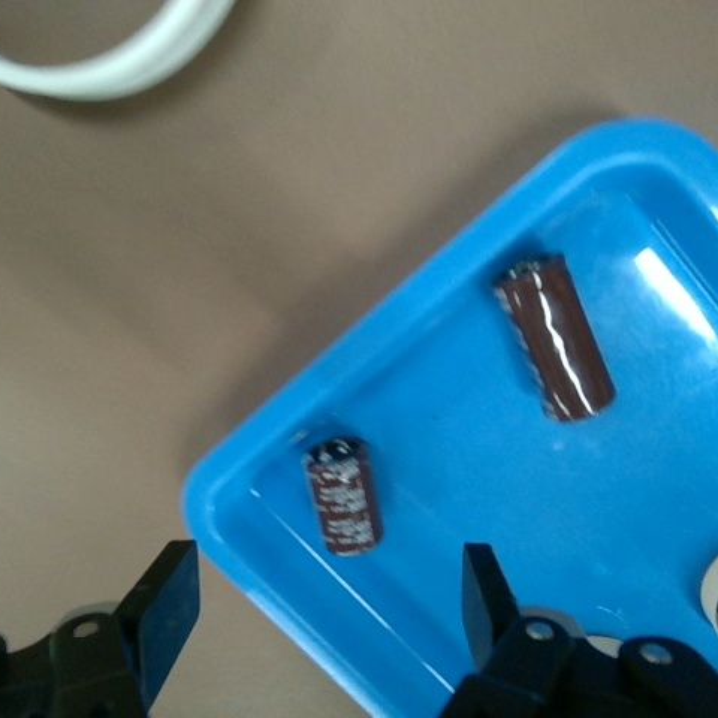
**How long is the electrolytic capacitor @ (537, 292) at its longest point?**
6 centimeters

**What depth would a depth sensor at the camera report for the tray?**
26 centimeters

**0.98 centimeters wide hole, the electrolytic capacitor @ (537, 292) pass or not**
no

